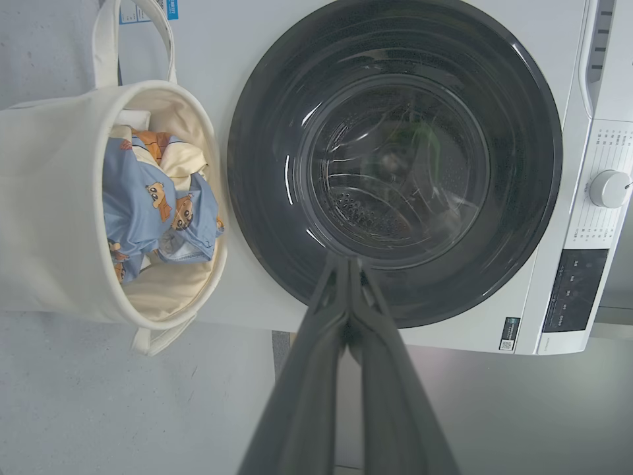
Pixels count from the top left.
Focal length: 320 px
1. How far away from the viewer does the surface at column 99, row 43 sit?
33.6 cm
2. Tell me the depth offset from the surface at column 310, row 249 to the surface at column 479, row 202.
-7.6 cm
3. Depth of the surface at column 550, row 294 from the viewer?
48.2 cm
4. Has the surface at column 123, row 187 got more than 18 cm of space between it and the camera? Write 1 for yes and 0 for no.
1
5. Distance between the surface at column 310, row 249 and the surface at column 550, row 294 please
39.9 cm
